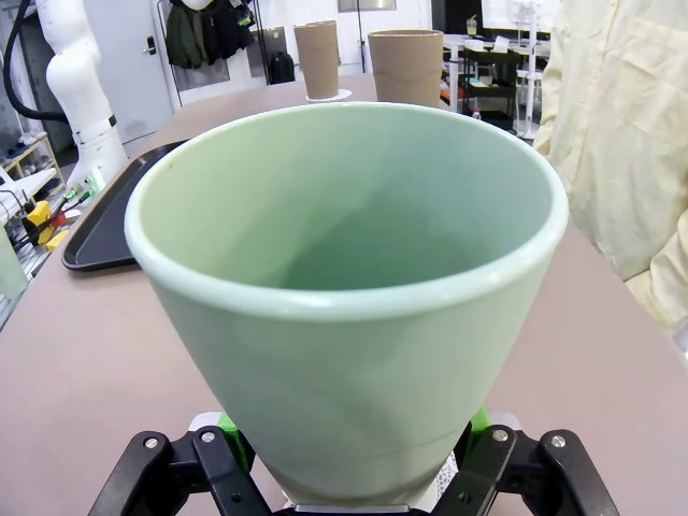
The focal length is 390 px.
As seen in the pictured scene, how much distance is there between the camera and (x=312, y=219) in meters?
0.119

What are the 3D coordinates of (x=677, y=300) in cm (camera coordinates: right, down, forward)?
(44.2, 4.4, 38.3)

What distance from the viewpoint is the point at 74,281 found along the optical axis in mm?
347

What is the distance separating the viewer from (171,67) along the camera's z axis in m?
3.434

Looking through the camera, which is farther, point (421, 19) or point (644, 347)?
point (421, 19)

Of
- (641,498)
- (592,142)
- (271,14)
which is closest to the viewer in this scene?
(641,498)

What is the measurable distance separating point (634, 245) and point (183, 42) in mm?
4033

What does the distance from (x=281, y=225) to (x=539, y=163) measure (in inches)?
2.91

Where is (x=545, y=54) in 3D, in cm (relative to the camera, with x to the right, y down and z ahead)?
(170.4, -181.3, 267.5)

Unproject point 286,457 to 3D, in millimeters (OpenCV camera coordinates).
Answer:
(-13, 43, 80)

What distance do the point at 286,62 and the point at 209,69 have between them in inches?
32.76

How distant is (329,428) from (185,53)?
417.1 centimetres

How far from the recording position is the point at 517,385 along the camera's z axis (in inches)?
8.40

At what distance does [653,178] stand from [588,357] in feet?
1.099

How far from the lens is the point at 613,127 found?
1.383 ft

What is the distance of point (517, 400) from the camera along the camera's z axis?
8.08 inches

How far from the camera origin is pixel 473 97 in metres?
2.708

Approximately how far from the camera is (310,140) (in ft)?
0.348

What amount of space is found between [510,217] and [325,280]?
0.067m

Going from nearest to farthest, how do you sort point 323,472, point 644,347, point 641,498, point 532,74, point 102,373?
point 323,472
point 641,498
point 644,347
point 102,373
point 532,74

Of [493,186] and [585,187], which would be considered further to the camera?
[585,187]

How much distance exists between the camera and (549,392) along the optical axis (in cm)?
20.5
